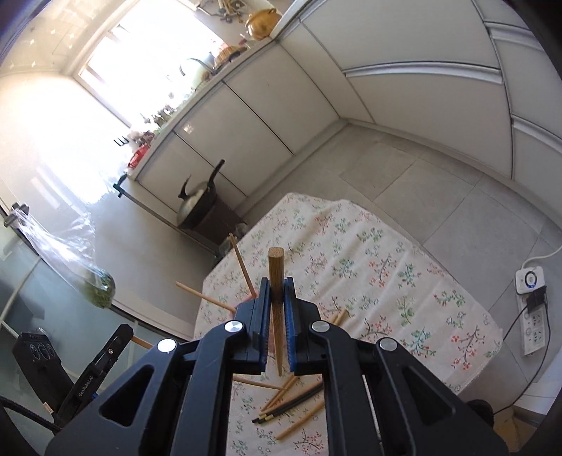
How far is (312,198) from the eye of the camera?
63.2cm

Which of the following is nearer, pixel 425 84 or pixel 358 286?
pixel 358 286

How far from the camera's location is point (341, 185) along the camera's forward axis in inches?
38.48

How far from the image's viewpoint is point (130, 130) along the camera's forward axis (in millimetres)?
1380

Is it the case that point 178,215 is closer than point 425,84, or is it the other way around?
point 425,84

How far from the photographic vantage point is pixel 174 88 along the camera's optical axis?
1.350 metres

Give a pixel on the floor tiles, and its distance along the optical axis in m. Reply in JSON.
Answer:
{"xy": [422, 182], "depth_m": 0.659}

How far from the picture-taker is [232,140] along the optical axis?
1.174 meters

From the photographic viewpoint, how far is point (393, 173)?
78.7 centimetres

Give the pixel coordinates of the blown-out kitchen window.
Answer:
[141, 70]

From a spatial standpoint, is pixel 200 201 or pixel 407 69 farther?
pixel 200 201

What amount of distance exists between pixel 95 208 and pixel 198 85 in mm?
1128

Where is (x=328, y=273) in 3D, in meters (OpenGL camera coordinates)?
(0.099, -0.081, -0.411)

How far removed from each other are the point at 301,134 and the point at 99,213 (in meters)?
1.203

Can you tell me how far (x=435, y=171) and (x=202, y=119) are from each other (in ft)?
3.882

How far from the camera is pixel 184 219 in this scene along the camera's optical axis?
1.029 metres

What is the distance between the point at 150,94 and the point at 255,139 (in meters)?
1.153

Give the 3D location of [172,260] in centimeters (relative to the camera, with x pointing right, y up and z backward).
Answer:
(-53.5, -14.3, -101.5)

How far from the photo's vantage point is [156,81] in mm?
1287

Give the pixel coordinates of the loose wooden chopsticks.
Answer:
[299,424]
